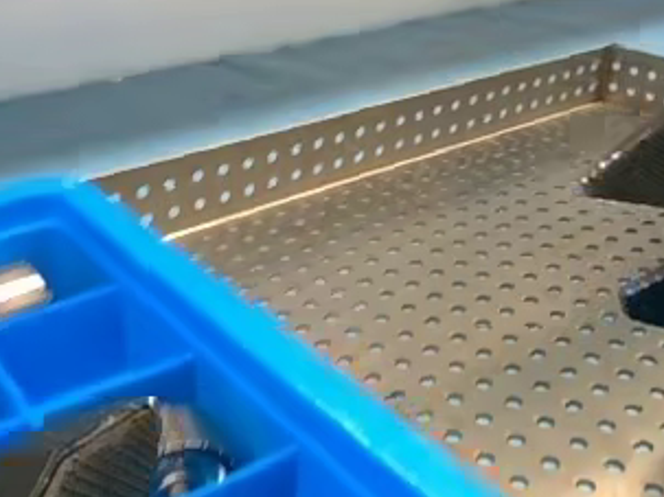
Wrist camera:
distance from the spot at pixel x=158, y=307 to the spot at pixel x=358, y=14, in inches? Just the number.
21.7
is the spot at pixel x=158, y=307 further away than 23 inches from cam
No.
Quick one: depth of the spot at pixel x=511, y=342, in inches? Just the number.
13.8
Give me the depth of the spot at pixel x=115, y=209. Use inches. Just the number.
12.7
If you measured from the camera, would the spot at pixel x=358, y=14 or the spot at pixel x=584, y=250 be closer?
spot at pixel x=584, y=250
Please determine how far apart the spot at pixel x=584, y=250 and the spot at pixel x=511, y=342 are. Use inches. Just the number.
4.0
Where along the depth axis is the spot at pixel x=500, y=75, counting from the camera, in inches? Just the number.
23.1
